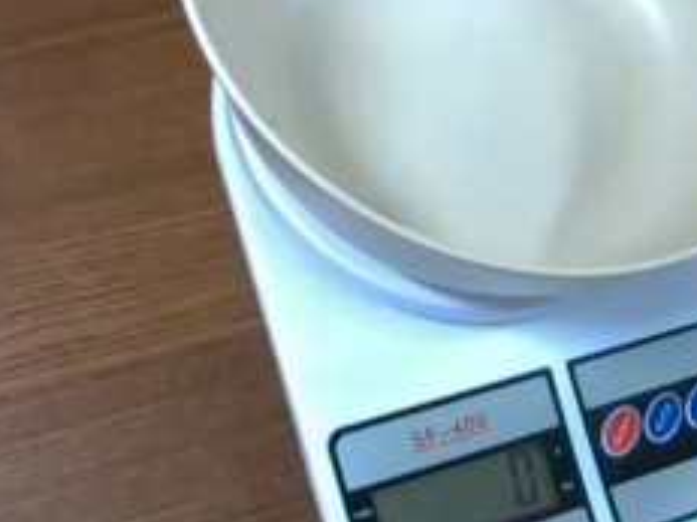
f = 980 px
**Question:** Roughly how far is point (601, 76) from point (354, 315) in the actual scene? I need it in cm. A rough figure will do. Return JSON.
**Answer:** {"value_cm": 10}

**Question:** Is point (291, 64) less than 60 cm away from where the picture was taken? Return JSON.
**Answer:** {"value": true}

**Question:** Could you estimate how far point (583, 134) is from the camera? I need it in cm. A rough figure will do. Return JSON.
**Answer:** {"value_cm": 29}

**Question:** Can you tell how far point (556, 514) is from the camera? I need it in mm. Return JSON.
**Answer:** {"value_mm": 270}

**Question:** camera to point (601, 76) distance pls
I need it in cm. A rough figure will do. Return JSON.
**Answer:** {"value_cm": 29}

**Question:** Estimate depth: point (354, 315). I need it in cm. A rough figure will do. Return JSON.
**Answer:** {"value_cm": 28}

